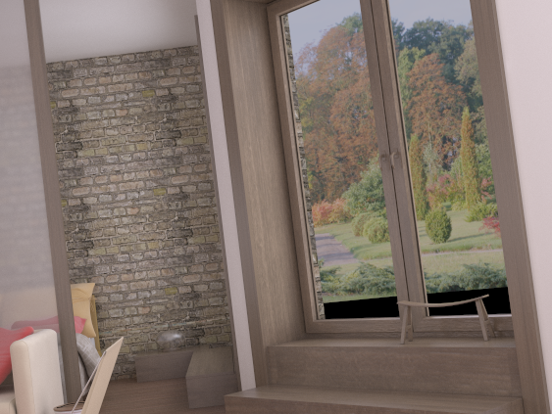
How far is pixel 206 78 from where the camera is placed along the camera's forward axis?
19.3ft

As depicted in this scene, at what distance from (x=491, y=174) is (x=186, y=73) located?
182 inches

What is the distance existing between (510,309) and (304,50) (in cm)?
214

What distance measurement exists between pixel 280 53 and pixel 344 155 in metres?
0.87

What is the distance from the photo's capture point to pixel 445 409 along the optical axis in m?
4.17

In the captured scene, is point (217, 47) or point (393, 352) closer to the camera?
point (393, 352)

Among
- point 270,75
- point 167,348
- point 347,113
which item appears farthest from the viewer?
point 167,348

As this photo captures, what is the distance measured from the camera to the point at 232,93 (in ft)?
18.5

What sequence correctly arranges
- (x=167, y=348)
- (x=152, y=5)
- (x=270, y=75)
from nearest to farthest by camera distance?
(x=270, y=75)
(x=152, y=5)
(x=167, y=348)

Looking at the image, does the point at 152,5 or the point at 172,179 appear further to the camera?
the point at 172,179

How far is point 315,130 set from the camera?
18.6 ft

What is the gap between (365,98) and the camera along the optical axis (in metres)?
5.37

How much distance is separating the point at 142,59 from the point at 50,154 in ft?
10.3

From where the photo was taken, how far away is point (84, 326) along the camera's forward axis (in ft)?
26.8

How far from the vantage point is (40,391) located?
16.1 ft

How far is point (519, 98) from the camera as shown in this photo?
4.22 meters

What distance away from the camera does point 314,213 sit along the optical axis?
5721 mm

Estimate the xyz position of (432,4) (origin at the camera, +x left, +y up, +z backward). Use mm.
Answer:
(-880, 1143, -4983)

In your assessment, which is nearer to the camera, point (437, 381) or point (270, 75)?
point (437, 381)

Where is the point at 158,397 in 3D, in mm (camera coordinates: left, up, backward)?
(962, -1563, -7046)

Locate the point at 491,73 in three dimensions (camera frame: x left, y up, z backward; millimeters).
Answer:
(-1037, 643, -4283)

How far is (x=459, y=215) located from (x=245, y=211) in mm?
1395

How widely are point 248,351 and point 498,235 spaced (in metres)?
1.85
